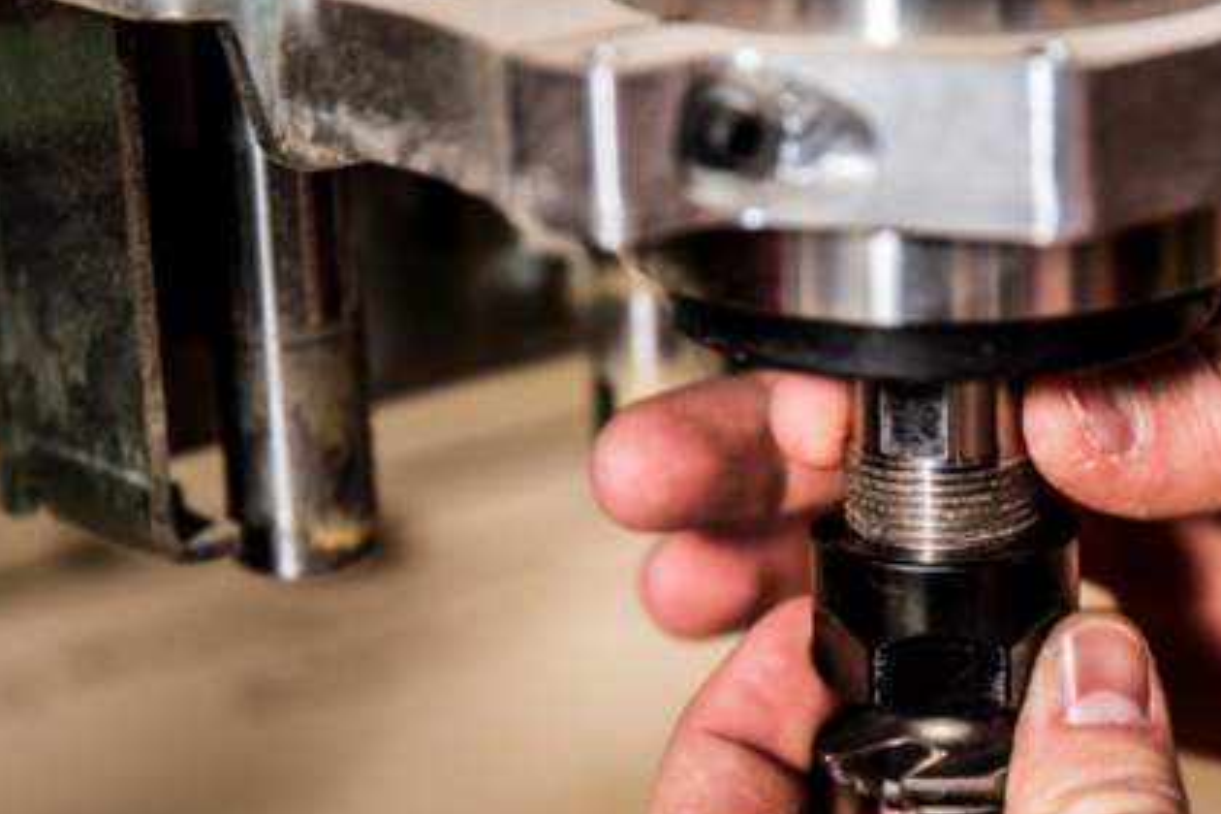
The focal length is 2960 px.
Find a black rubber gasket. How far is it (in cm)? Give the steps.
Pixel: (940, 338)
Edge pixels: (673, 327), (1207, 321)
Size in the image = sqrt((1207 - 673)^2 + (327 - 321)^2) = 534 px
Actual size ≈ 6.6 cm
Depth = focal length * actual size / size in the image = 2960 * 6.6 / 534 = 36.6 cm
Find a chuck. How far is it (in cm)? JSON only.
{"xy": [937, 614], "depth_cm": 39.7}
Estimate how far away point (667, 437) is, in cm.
56.0
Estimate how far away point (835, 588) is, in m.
0.408
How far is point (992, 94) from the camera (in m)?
0.332
